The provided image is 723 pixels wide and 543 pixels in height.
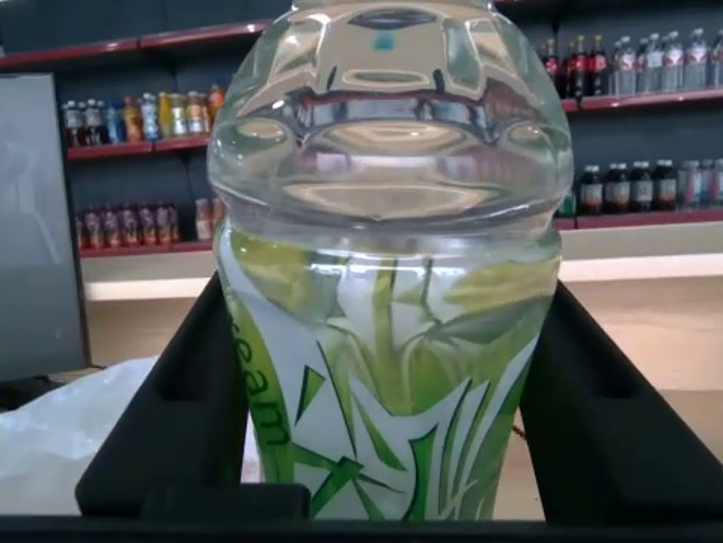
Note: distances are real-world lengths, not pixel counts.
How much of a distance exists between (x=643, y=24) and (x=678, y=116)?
1.016 feet

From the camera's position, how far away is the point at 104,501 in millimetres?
61

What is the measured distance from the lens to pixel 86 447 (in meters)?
0.26

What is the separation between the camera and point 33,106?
40.3 centimetres

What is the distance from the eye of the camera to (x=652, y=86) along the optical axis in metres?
1.51

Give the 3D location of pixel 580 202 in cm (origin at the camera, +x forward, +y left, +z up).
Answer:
(155.5, -68.6, 21.5)

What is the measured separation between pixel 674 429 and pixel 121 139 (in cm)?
169.4

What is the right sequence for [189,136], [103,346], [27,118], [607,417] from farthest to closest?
[189,136] > [103,346] > [27,118] > [607,417]

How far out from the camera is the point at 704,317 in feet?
1.53

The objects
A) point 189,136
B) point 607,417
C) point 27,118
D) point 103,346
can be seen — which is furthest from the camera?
point 189,136

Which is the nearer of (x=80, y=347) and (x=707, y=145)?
(x=80, y=347)

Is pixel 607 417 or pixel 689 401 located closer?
pixel 607 417

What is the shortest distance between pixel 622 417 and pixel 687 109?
6.072 feet

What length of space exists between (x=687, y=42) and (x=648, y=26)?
0.13 metres

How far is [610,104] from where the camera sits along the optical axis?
1.53 m

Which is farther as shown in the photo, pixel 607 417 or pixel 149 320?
pixel 149 320

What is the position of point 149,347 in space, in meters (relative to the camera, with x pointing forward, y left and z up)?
(0.529, 0.233, -0.084)

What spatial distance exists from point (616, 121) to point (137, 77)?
1575 millimetres

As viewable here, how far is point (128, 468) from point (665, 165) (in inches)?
70.99

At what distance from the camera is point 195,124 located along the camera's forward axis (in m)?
1.52

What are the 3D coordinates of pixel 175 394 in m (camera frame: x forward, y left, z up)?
(0.081, 0.031, -0.021)

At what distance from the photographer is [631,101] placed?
151.7 centimetres

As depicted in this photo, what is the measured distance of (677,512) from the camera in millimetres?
63
